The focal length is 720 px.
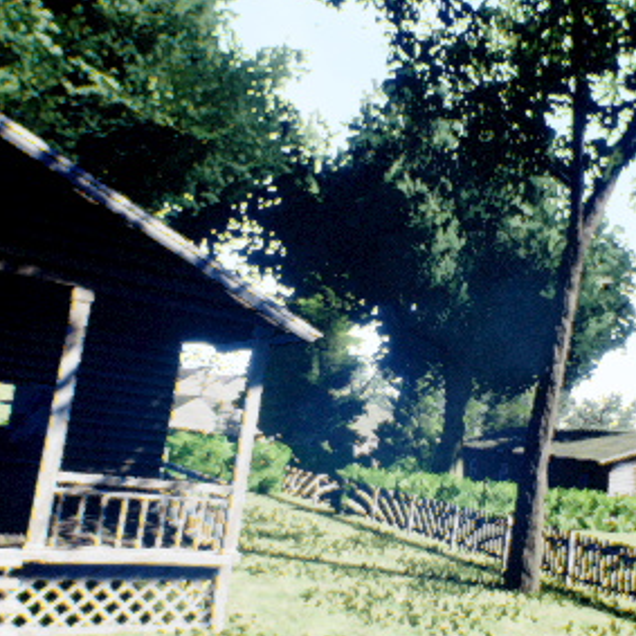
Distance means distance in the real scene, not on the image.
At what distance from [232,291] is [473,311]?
34.1m

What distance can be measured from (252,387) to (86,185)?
3520 mm

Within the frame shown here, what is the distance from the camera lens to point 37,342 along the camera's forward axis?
48.7 feet

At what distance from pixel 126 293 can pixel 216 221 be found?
38169mm

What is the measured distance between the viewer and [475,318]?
43094mm

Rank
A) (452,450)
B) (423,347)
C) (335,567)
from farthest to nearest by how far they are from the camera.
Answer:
(423,347)
(452,450)
(335,567)

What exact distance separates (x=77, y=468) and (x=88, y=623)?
5.17 m

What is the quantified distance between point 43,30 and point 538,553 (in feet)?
81.4

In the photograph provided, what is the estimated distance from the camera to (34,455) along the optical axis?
2400 cm

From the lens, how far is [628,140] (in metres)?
17.5

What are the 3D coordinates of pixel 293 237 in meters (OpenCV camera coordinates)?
(-1.18, -4.80, 45.21)

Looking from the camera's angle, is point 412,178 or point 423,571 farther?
point 412,178

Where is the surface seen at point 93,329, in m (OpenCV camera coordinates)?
(-4.24, 0.28, 15.25)

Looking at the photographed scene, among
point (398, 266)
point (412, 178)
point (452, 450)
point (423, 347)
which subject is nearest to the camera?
point (398, 266)

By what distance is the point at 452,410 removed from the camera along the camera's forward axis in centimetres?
4752

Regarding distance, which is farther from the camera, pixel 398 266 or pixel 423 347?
pixel 423 347

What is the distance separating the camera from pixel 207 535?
463 inches

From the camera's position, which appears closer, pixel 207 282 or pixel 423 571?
pixel 207 282

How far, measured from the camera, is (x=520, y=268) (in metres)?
40.0

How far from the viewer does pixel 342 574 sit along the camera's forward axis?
15502 mm

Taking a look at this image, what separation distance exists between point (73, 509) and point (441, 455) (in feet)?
117

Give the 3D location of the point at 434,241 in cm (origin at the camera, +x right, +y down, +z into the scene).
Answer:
(660, -417, 3963)

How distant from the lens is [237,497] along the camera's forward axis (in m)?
10.9
